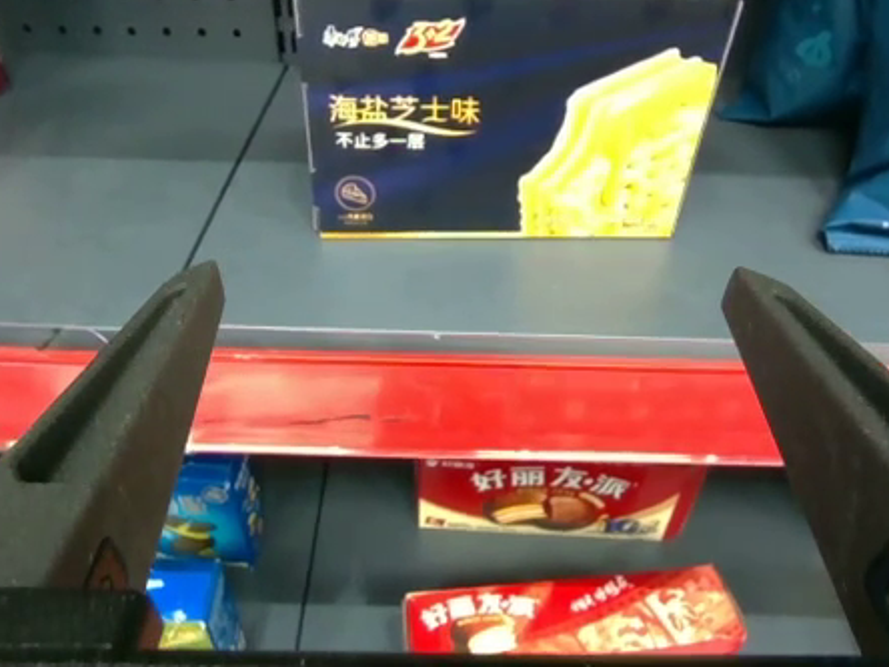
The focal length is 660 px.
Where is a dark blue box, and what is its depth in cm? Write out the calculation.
Location: (505, 107)
Edges: (303, 98), (714, 95)
Span in the image = √((714 - 303)² + (98 - 95)²) = 411 px
Physical span ≈ 15.7 cm
Depth = focal length · physical span / span in the image = 660 · 15.7 / 411 = 25.2 cm
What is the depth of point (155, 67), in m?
0.440
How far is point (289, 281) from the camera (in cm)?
26.2
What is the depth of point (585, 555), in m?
0.599
